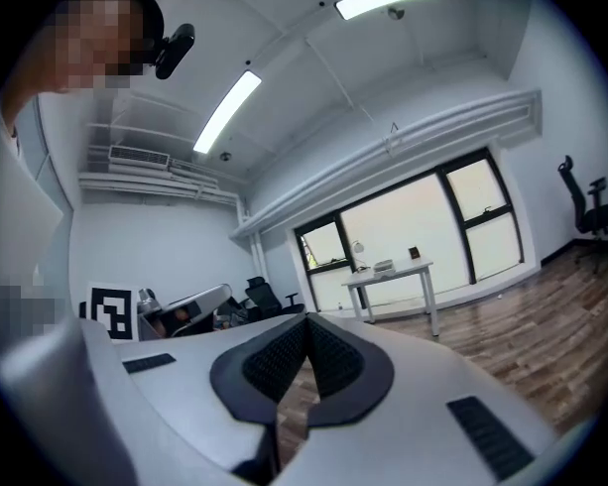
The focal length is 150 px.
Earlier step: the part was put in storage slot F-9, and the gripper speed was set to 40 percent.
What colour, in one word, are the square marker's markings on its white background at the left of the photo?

Black

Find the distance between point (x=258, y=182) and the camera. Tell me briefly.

2.94 m, roughly.

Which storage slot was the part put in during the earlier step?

Slot F-9

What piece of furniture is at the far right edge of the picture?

A black office chair

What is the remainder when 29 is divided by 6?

The remainder is 5.

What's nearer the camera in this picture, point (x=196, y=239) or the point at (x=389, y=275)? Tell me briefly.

Looks like the point at (x=389, y=275).

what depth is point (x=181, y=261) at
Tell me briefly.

Approximately 2.06 m.

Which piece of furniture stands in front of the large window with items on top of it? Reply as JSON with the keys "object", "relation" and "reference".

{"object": "table", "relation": "in front of", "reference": "window"}

